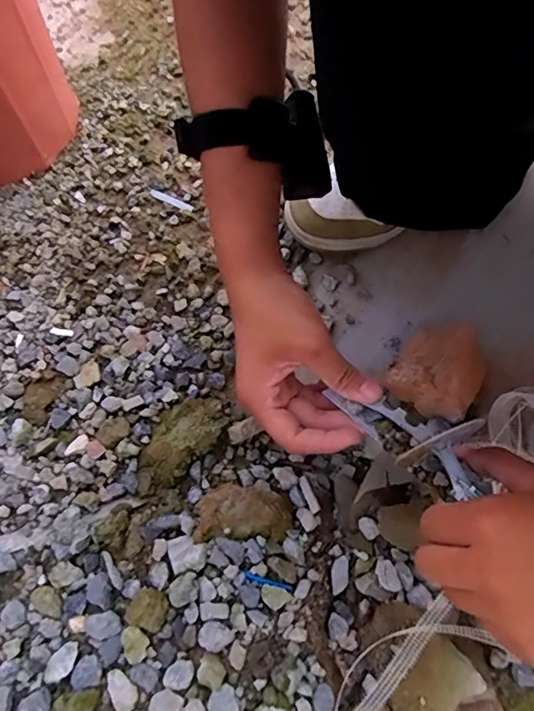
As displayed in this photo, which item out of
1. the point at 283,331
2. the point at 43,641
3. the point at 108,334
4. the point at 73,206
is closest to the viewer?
the point at 283,331

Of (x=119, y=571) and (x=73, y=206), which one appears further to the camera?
(x=73, y=206)

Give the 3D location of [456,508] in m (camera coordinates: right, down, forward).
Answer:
(0.095, 0.077, 0.269)

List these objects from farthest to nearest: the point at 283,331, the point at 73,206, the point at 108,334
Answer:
1. the point at 73,206
2. the point at 108,334
3. the point at 283,331

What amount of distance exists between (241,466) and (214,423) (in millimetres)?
40

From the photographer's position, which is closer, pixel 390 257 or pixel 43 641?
pixel 43 641

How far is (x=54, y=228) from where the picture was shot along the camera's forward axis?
1.819 feet

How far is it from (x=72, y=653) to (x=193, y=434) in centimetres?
17.1

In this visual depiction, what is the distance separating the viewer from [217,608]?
14.37 inches

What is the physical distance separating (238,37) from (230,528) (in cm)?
31.9

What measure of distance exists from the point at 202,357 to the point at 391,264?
0.203 meters

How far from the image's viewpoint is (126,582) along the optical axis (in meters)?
0.380

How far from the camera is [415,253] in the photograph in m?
0.524

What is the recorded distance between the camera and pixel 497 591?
0.238 metres

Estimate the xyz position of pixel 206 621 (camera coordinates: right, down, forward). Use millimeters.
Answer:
(-41, 180, 362)

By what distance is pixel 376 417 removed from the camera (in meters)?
0.343

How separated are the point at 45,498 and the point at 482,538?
326 mm

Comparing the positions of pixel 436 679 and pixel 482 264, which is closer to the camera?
pixel 436 679

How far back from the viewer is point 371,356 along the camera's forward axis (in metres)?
0.487

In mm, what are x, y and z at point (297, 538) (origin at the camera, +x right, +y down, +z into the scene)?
(22, 133, 387)

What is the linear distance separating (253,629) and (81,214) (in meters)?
0.432

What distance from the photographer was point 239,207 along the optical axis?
332mm

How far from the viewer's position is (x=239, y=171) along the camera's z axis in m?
0.330
